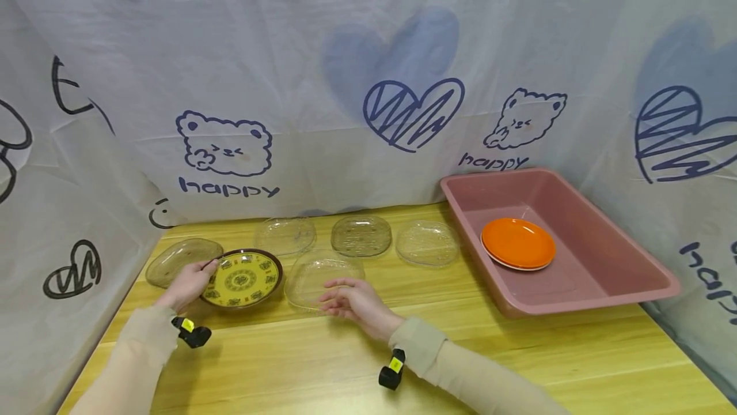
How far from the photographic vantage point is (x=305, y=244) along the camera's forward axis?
69.1 cm

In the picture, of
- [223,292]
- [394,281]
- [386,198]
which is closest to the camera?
[223,292]

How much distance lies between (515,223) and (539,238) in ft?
0.188

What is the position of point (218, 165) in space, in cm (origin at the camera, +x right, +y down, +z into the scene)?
(-31.5, -9.6, 60.0)

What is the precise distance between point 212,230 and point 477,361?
2.184 feet

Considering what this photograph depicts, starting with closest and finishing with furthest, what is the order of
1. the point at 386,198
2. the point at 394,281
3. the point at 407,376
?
the point at 407,376 → the point at 394,281 → the point at 386,198

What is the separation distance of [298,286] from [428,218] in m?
0.366

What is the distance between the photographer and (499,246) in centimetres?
64.5

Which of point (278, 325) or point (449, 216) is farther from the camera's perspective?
point (449, 216)

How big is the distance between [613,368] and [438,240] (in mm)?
380

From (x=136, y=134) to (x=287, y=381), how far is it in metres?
0.556

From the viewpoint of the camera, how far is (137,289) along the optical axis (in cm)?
60.4

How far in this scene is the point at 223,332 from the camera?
1.716 ft

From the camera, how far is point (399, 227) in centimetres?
71.3

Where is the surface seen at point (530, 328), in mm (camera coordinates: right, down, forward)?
(288, 243, 523)

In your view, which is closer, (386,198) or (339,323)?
(339,323)

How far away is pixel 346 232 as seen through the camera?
0.716 m

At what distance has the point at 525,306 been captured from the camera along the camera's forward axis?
0.465 m

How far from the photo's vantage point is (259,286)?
553mm

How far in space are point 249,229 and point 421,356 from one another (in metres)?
0.534

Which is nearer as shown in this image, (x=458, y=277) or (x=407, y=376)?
(x=407, y=376)

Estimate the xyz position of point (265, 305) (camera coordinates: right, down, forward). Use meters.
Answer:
(-0.206, 0.213, 0.567)

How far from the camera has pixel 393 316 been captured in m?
0.421
